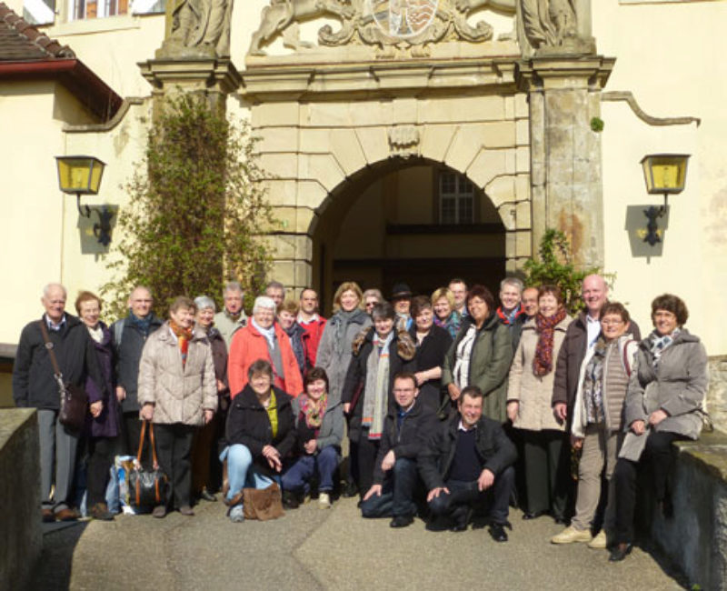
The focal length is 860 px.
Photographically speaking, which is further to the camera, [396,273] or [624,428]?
[396,273]

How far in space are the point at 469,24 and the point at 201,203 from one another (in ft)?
12.9

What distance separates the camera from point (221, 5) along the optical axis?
1059 centimetres

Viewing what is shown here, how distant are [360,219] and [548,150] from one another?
425 inches

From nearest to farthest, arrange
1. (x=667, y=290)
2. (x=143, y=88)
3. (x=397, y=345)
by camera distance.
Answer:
(x=397, y=345) < (x=667, y=290) < (x=143, y=88)

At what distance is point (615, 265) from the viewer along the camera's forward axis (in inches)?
388

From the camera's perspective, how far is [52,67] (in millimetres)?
10688

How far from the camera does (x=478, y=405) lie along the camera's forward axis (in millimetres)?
6129

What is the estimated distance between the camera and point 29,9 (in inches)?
565

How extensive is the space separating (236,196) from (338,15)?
2.62 m

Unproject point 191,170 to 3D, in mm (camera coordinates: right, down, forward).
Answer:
(-2048, -1486, 10172)

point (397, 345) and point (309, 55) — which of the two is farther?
point (309, 55)

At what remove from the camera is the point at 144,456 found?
666 cm

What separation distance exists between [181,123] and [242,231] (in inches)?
57.7

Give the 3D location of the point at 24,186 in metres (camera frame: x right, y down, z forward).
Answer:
(-4.33, -1.39, 10.95)

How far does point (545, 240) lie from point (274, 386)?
4240mm

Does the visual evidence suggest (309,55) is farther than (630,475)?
Yes

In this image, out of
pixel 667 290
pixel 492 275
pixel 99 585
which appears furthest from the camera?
pixel 492 275

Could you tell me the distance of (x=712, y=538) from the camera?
15.1 feet

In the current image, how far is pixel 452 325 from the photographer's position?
7297 mm

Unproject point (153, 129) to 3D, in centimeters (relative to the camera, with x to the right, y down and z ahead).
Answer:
(-254, -200, 1032)

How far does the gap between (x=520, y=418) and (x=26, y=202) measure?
24.4 feet

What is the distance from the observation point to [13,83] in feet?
36.2
